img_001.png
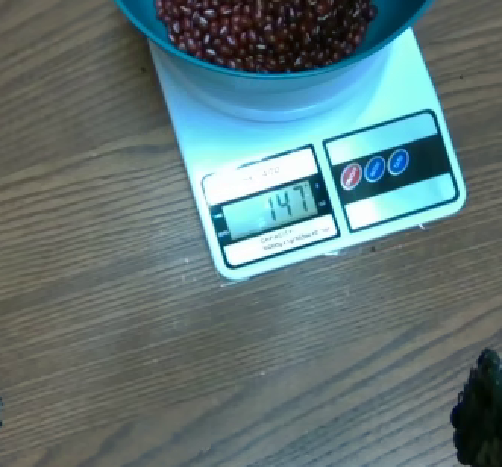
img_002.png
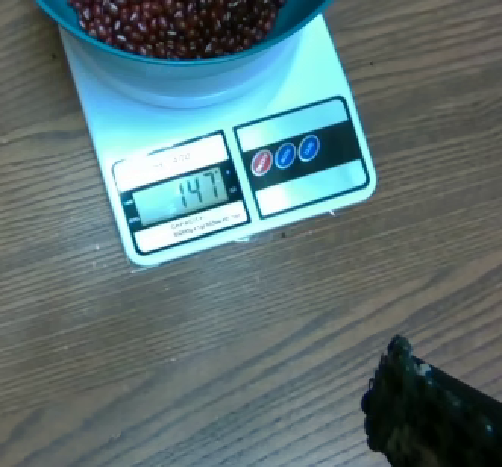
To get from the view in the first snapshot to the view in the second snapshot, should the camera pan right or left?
right
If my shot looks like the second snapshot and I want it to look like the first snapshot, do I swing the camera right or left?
left
